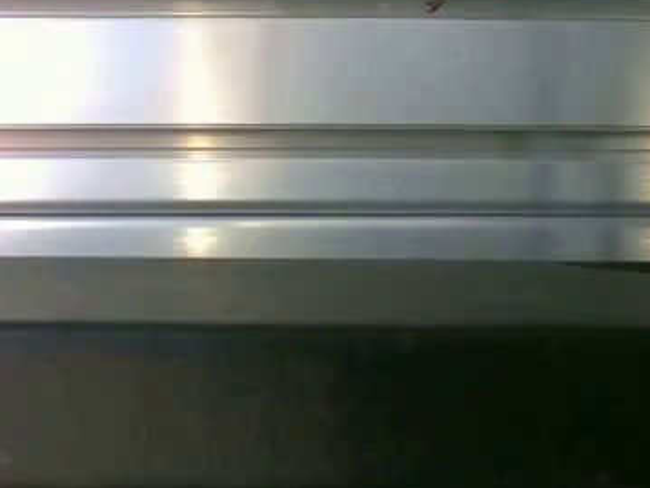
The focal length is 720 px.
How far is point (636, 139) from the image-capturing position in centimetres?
21.5

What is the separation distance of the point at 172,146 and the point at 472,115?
92 mm

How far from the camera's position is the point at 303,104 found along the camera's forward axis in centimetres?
21.6

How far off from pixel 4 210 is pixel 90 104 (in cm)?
4.6

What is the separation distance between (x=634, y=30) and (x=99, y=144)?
0.538 ft

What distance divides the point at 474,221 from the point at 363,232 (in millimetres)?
35

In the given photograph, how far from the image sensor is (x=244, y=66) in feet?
0.71

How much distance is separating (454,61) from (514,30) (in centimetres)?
2.0

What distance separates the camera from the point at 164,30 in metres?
0.22

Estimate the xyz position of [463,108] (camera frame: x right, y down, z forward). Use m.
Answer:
(0.041, -0.040, 0.211)

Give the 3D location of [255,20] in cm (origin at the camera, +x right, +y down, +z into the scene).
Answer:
(-2.0, -6.5, 21.7)

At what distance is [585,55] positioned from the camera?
0.21 m

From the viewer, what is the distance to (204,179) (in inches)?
9.06

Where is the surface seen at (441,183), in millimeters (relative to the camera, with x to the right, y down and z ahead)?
(37, -19, 225)

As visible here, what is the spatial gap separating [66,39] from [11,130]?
32 mm

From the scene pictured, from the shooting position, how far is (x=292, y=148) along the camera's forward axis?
0.23m

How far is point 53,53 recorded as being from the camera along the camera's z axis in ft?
0.72

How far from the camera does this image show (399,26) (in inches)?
8.35
